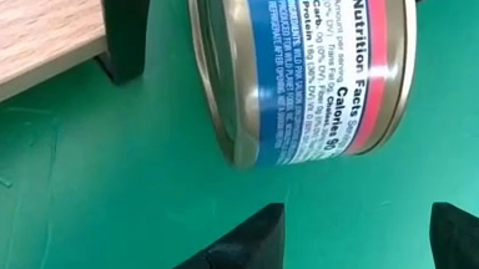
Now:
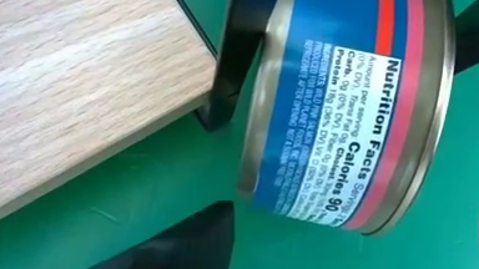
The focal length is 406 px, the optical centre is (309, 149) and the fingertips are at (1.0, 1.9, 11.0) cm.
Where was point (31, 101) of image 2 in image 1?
out of view
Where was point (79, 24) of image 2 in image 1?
out of view
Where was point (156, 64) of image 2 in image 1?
[38, 0]
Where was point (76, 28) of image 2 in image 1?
out of view
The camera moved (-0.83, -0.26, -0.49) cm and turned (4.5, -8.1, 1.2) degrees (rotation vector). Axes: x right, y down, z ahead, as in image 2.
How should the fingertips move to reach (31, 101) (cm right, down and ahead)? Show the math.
Same point in image 1: out of view, so can't triangulate
Depth by eye ≈ 9.4 cm
Right of the camera = (x - centre x) · depth / focal length = (31 - 309) · 9.4 / 406 = -6.4 cm
Down from the camera = (y - centre y) · depth / focal length = (101 - 149) · 9.4 / 406 = -1.1 cm
Offset = (right, down, depth) - fingertips = (-6.4, -1.1, 9.4) - (1.0, 1.9, 11.0) = (-7.4, -3.0, -1.6) cm
Is that point where the fingertips would close? no
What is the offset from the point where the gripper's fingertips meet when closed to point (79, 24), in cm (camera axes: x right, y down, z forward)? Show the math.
Same point in image 1: out of view, so can't triangulate
Depth by eye ≈ 9.9 cm
Right of the camera = (x - centre x) · depth / focal length = (79 - 309) · 9.9 / 406 = -5.6 cm
Down from the camera = (y - centre y) · depth / focal length = (24 - 149) · 9.9 / 406 = -3.0 cm
Offset = (right, down, depth) - fingertips = (-5.6, -3.0, 9.9) - (1.0, 1.9, 11.0) = (-6.6, -4.9, -1.1) cm
Is that point where the fingertips would close? no
